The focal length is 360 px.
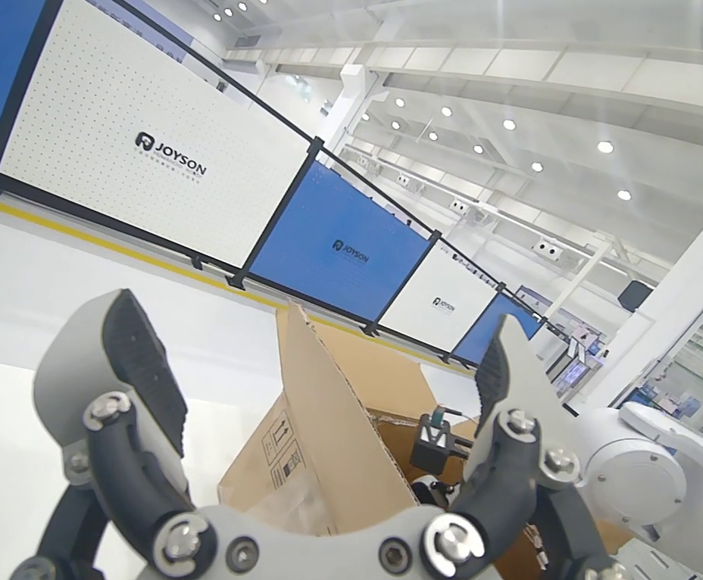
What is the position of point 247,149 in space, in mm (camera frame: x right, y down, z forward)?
(-646, -880, 2221)

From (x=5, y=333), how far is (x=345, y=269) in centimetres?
235.3

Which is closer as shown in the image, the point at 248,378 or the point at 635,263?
the point at 248,378

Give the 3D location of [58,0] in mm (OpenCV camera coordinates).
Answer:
(-1322, -1322, 1458)

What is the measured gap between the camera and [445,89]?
8373mm

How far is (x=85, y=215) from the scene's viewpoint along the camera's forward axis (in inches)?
77.03

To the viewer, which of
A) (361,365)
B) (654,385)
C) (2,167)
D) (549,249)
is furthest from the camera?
(549,249)

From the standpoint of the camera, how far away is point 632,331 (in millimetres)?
6097

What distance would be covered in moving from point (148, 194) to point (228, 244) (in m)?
0.60

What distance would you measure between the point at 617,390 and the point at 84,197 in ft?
24.85

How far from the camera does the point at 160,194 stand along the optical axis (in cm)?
210.2

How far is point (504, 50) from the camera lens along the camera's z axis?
730.8 cm

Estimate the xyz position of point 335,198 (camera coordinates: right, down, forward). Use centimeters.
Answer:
(-11.8, -68.2, 270.0)

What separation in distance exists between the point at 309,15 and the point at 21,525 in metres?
10.95

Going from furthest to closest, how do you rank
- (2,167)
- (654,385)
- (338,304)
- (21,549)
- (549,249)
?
(549,249) → (654,385) → (338,304) → (2,167) → (21,549)

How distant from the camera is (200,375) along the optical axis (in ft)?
5.13

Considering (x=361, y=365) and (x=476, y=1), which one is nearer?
(x=361, y=365)

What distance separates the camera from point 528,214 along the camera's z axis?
8736mm

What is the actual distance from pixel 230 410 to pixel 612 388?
290.13 inches

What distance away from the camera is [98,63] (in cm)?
165.0

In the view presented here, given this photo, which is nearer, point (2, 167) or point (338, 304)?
point (2, 167)

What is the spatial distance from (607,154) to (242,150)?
317.33 inches

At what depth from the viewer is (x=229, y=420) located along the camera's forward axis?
0.51 m
